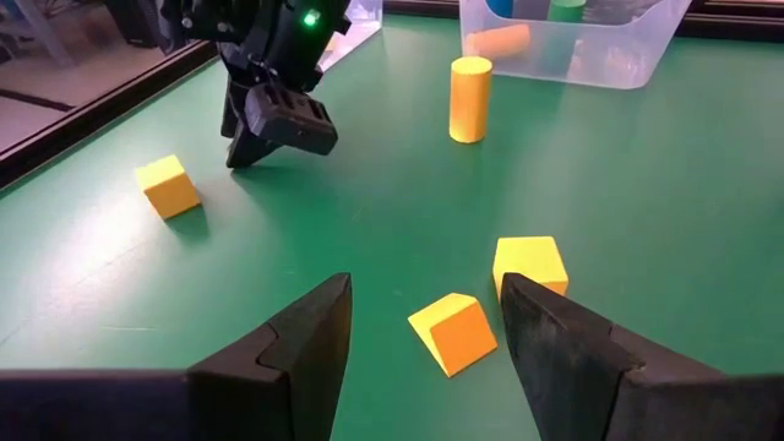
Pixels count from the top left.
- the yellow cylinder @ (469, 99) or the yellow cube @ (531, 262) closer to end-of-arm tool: the yellow cube
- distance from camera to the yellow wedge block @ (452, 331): 193 millimetres
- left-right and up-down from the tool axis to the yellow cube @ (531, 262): right 58 millimetres; down 31 millimetres
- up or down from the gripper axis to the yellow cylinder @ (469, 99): up
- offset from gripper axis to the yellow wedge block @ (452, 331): right 18 millimetres; down 59 millimetres
